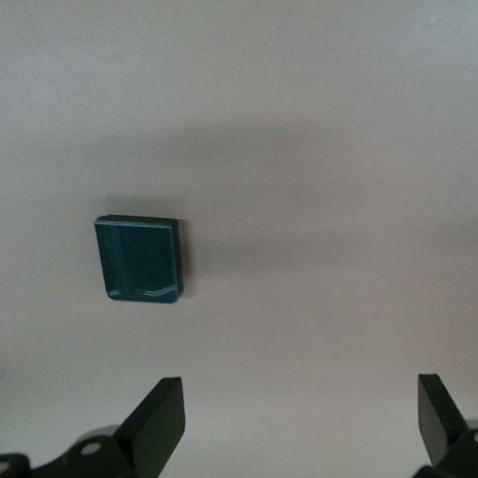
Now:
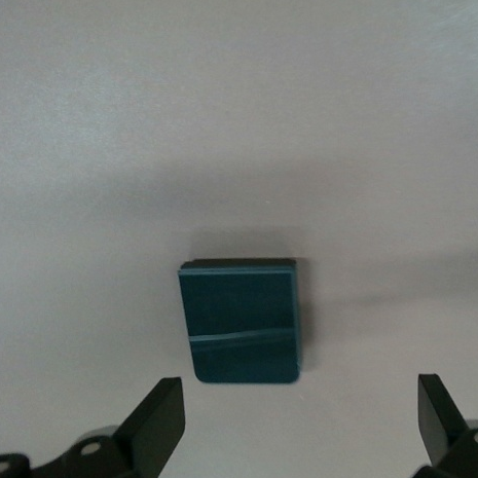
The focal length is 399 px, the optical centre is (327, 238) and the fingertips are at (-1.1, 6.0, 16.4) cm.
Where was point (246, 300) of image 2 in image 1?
[141, 246]
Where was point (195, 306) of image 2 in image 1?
[108, 248]
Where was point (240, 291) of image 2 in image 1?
[137, 239]
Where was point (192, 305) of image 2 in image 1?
[106, 247]
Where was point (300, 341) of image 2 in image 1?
[180, 277]
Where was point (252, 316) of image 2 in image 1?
[146, 257]
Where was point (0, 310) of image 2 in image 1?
out of view
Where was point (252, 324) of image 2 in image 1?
[147, 263]
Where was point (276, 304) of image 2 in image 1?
[162, 250]
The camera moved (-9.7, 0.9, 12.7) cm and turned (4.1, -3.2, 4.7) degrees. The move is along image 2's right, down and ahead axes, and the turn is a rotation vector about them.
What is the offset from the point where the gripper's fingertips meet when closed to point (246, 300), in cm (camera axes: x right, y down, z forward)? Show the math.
In image 1: (141, 246)
Lens distortion: small
Without the rotation = (141, 246) rotated by (-4.1, 3.2, -4.7) degrees = (169, 288)
Shift in x = 169 - 246 = -77 px
Pixels from centre = 169 - 327 = -158 px
Depth = (focal length · move right - pixels from centre · move ahead) / shift = (399 · (-9.7) - (-158) · 12.7) / (-77) = (-3870.3 - (-2006.6)) / (-77) = -1863.7 / (-77) = 24.2 cm
Right of the camera = (x - centre x) · depth / focal length = (246 - 327) · 24.2 / 399 = -4.9 cm
Down from the camera = (y - centre y) · depth / focal length = (300 - 238) · 24.2 / 399 = 3.8 cm
Offset = (right, down, depth) - fingertips = (-4.9, 3.8, 24.2) - (-1.1, 6.0, 16.4) = (-3.8, -2.2, 7.8) cm
Would the fingertips close on that exact spot? no
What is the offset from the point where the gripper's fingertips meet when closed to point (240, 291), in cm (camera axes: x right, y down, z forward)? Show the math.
In image 1: (137, 239)
Lens distortion: small
Without the rotation = (137, 239) rotated by (-4.1, 3.2, -4.7) degrees = (165, 282)
Shift in x = 165 - 240 = -75 px
Pixels from centre = 165 - 327 = -162 px
Depth = (focal length · move right - pixels from centre · move ahead) / shift = (399 · (-9.7) - (-162) · 12.7) / (-75) = (-3870.3 - (-2057.4)) / (-75) = -1812.9 / (-75) = 24.2 cm
Right of the camera = (x - centre x) · depth / focal length = (240 - 327) · 24.2 / 399 = -5.3 cm
Down from the camera = (y - centre y) · depth / focal length = (291 - 238) · 24.2 / 399 = 3.2 cm
Offset = (right, down, depth) - fingertips = (-5.3, 3.2, 24.2) - (-1.1, 6.0, 16.4) = (-4.2, -2.8, 7.8) cm
Would the fingertips close on that exact spot? no
